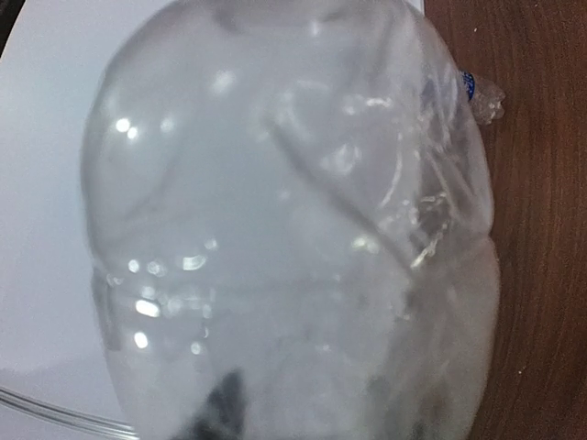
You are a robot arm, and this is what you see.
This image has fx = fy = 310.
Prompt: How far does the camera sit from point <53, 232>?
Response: 0.444 metres

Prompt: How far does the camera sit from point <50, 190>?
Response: 0.440 metres

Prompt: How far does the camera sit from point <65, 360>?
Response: 0.452 metres

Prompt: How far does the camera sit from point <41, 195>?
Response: 0.435 metres

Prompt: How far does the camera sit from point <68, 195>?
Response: 0.449 metres

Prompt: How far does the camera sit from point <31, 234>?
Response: 0.433 metres

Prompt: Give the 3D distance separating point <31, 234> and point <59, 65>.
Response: 0.338 metres

